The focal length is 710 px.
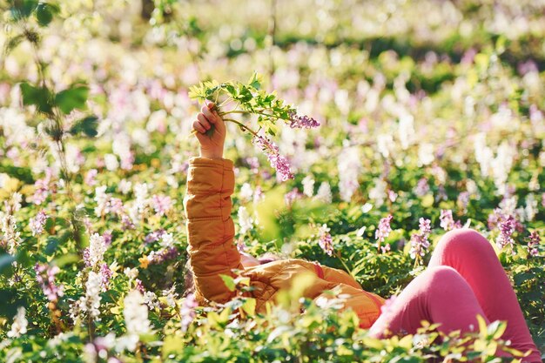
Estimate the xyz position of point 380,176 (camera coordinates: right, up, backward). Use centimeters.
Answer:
(92, 4, -608)

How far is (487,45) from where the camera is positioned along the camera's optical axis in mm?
13438

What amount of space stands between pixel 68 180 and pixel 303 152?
3.94m

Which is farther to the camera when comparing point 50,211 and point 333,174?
point 333,174

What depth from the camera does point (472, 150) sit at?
7.07m

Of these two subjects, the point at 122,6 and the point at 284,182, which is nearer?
the point at 284,182

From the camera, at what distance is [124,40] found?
1498 cm

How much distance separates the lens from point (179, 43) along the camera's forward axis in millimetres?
12453

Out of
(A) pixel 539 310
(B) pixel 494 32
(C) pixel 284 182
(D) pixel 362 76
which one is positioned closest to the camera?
(A) pixel 539 310

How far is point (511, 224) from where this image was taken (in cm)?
396

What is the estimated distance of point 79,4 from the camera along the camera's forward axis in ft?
23.8

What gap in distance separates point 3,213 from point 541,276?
3189 mm

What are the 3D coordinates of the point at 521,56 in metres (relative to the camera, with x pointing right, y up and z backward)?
(4.45, 2.24, -12.75)

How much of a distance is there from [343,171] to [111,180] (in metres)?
1.94

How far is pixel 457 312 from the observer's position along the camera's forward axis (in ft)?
9.42

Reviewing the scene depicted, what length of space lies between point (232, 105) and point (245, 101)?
540 cm

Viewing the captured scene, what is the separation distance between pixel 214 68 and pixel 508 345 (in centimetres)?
945

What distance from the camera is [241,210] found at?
13.5 feet

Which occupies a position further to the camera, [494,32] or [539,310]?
[494,32]

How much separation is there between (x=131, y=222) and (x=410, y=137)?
3270 millimetres

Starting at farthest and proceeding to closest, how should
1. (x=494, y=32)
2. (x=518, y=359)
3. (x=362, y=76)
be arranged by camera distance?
(x=494, y=32) > (x=362, y=76) > (x=518, y=359)

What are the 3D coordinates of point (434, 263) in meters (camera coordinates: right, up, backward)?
(0.79, -0.40, -3.47)

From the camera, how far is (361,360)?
2537 millimetres
